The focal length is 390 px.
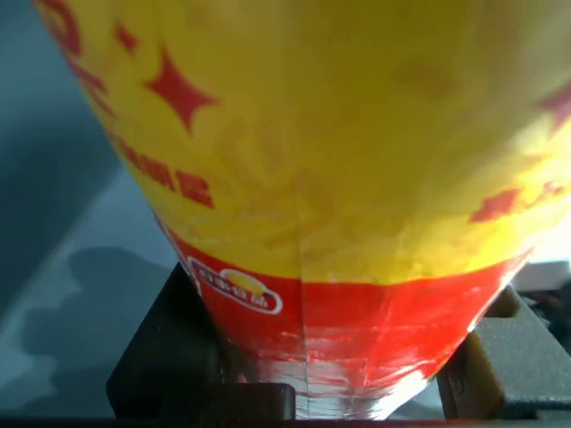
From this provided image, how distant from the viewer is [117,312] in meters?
0.23

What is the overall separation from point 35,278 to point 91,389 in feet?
0.24

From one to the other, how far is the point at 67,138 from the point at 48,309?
0.417ft

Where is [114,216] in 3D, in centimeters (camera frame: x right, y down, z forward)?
(-11.2, 0.2, 26.1)

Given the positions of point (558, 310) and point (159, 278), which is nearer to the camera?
point (159, 278)

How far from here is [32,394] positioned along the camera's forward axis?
20.1cm

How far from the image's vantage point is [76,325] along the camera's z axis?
0.22 meters

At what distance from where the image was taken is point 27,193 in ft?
0.85

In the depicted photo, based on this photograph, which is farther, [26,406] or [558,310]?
[558,310]

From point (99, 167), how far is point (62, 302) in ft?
0.32

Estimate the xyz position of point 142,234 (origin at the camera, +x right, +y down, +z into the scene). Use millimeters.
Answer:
(-93, 13, 258)

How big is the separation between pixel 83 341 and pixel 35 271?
5.4 centimetres

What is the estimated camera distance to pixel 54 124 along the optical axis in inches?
11.44

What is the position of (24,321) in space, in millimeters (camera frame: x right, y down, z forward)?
(-144, 59, 219)

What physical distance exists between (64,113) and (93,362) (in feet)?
0.61

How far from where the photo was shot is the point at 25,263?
23.6 cm

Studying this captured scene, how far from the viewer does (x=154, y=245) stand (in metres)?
0.26

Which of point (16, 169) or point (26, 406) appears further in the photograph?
point (16, 169)

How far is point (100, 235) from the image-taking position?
0.25 metres

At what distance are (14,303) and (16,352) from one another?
0.03m

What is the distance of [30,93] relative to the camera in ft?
0.99
